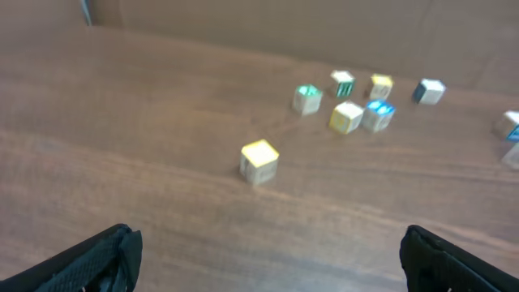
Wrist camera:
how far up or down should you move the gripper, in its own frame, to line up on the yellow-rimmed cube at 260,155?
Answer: Down 5.5 centimeters
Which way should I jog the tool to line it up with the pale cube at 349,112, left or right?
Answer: Right
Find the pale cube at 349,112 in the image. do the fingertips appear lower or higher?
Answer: Lower
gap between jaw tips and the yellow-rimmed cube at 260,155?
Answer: Around 18.0 centimeters
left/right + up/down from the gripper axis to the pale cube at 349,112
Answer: Right 12.0 centimeters and down 4.2 centimeters
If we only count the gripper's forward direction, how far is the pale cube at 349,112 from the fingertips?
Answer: Around 27.0 centimeters
